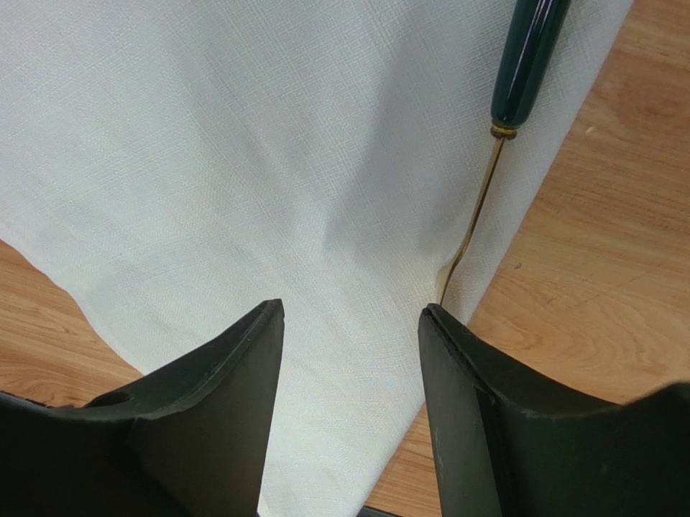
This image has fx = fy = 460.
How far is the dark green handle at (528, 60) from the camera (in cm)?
12.3
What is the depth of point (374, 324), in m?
0.194
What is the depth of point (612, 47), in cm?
12.3
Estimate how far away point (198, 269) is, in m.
0.196
